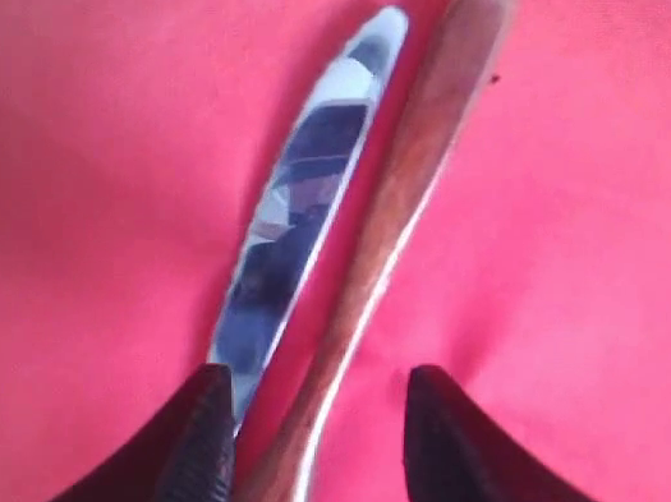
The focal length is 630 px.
If the end effector wanted to touch the spoon handle @ column 408, row 171, how should it shift along each of its own axes? 19 mm right, then 38 mm up, then 34 mm forward
What's the spacing between the jaw tips and the knife blade @ column 306, row 197? 47 mm
